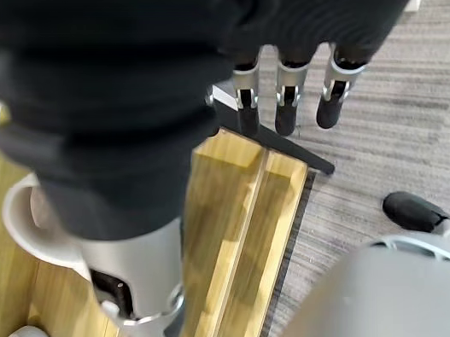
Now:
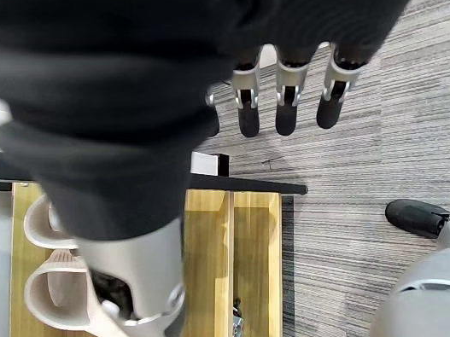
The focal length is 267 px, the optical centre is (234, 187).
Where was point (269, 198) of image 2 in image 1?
[294, 167]
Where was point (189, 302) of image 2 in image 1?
[188, 257]
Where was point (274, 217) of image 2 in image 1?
[294, 190]
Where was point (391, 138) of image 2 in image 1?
[449, 141]
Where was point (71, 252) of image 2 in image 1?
hidden
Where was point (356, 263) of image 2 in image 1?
hidden
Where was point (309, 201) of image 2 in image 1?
[332, 183]
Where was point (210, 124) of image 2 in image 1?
on the gripper
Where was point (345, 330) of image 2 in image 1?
hidden
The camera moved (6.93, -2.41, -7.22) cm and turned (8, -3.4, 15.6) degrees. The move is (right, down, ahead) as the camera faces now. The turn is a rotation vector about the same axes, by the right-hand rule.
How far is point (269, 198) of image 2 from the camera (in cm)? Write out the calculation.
Same point in image 1: (294, 167)
Lens distortion: small
Corrected for the turn = (294, 167) rotated by (-8, 3.4, -15.6) degrees = (308, 186)
Disparity in x = 308 - 269 = 39 px
Pixels from centre = 308 - 234 = 74 px
Depth = (focal length * move right - pixels from centre * move ahead) / disparity = (267 * 6.93 - 74 * (-7.22)) / 39 = (1850.31 - (-534.28)) / 39 = 2384.59 / 39 = 61.1 cm
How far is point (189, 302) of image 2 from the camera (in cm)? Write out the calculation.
Same point in image 1: (188, 257)
Lens distortion: small
Corrected for the turn = (188, 257) rotated by (-8, 3.4, -15.6) degrees = (229, 306)
Disparity in x = 229 - 189 = 40 px
Pixels from centre = 229 - 234 = -5 px
Depth = (focal length * move right - pixels from centre * move ahead) / disparity = (267 * 6.93 - (-5) * (-7.22)) / 40 = (1850.31 - 36.1) / 40 = 1814.21 / 40 = 45.4 cm
